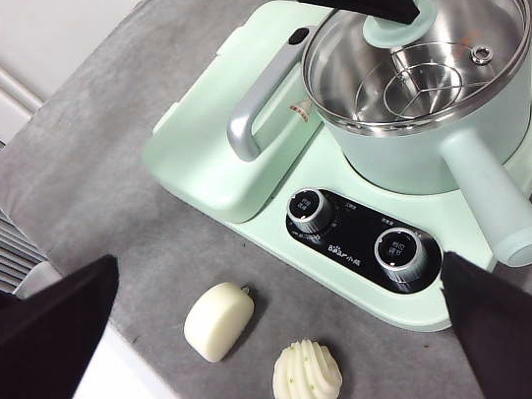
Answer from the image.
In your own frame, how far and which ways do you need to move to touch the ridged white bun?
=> Right: 2.0 cm, down: 19.6 cm and forward: 14.8 cm.
